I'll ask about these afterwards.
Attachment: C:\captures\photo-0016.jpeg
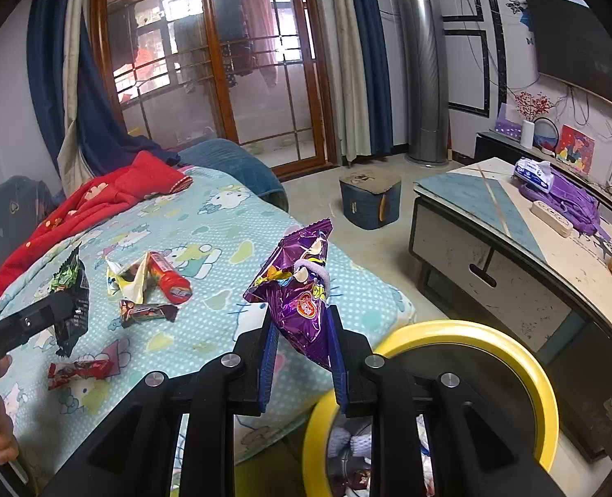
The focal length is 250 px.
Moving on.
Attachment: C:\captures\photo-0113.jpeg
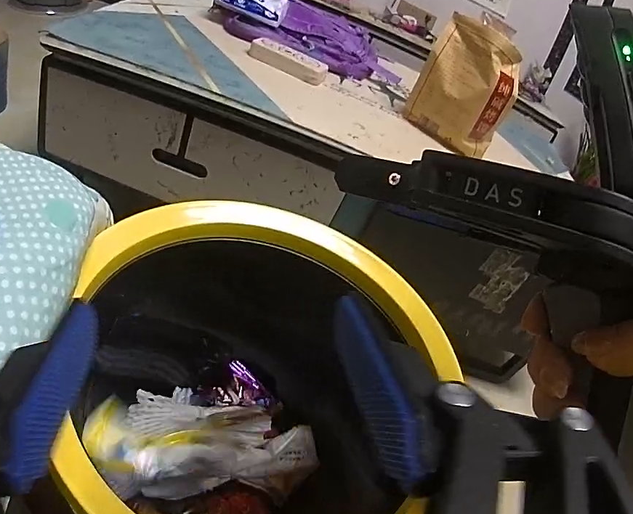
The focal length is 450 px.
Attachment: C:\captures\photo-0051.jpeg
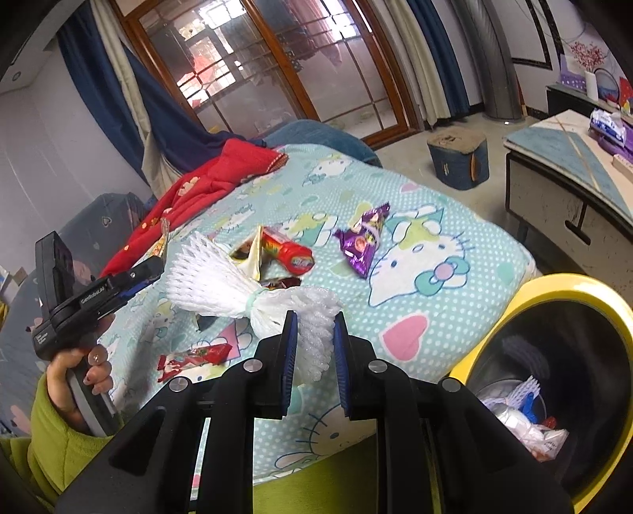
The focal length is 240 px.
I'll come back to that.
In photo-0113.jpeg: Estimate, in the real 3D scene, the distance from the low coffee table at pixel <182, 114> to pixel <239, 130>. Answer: About 3.9 in
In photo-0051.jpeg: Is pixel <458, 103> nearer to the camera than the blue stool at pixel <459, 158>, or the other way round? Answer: The blue stool at pixel <459, 158>
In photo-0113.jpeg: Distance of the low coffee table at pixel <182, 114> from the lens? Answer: About 26.9 in
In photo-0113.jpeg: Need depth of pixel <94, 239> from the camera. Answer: About 9.8 in
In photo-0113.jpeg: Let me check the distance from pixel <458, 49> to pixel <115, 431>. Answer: About 31.9 in
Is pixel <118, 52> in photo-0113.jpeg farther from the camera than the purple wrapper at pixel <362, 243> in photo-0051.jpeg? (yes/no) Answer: Yes
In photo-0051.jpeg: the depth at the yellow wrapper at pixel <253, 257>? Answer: About 10.4 in
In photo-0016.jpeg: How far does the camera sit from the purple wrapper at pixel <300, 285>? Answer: About 4.5 in
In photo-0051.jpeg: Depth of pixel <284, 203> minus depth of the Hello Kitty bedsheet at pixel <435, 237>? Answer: About 7.5 in
